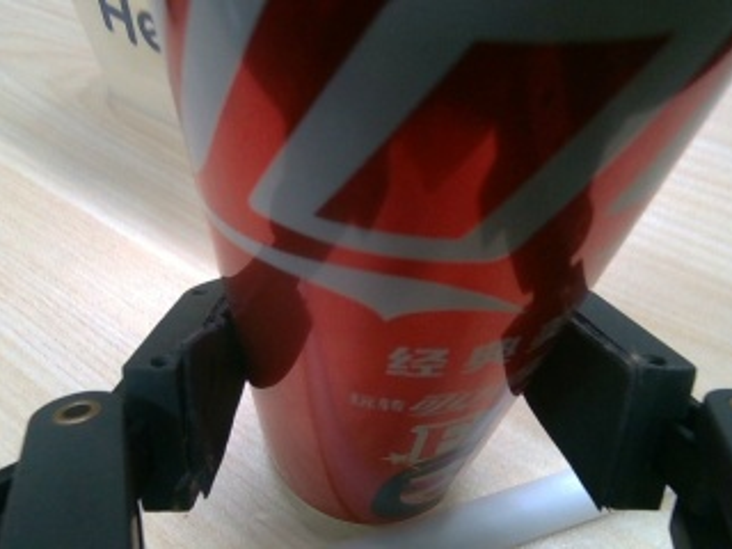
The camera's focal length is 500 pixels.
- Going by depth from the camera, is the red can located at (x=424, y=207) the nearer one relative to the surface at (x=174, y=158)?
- yes
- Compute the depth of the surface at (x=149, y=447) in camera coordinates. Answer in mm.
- 67 mm
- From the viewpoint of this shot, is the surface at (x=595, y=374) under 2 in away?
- no
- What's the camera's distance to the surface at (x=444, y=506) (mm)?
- 126 mm
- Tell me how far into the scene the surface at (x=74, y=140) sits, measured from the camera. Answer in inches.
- 8 in
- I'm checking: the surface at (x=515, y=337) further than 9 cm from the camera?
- no
